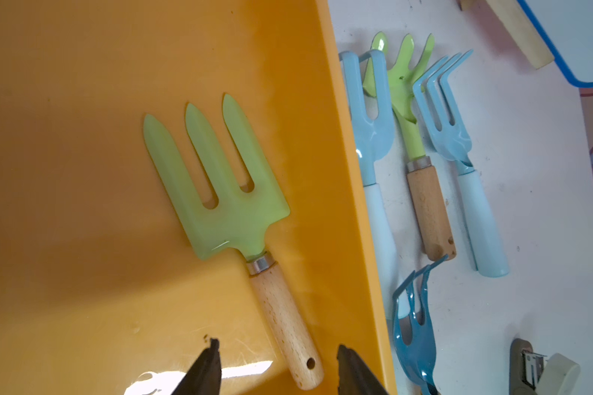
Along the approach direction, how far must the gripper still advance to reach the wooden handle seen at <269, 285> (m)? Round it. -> 0.07 meters.
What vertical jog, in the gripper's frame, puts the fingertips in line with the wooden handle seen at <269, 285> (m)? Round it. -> Down 0.02 meters.
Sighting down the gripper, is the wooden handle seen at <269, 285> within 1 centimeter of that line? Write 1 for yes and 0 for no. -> 0
